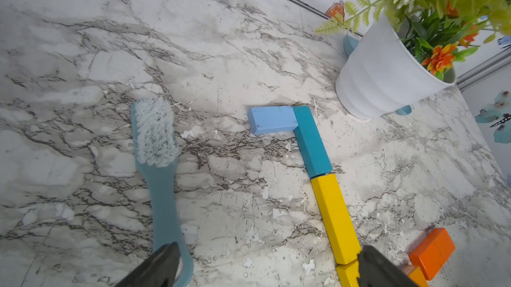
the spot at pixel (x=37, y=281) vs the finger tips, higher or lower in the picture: Lower.
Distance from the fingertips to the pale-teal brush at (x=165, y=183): 11.8 cm.
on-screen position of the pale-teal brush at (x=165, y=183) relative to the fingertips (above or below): Above.
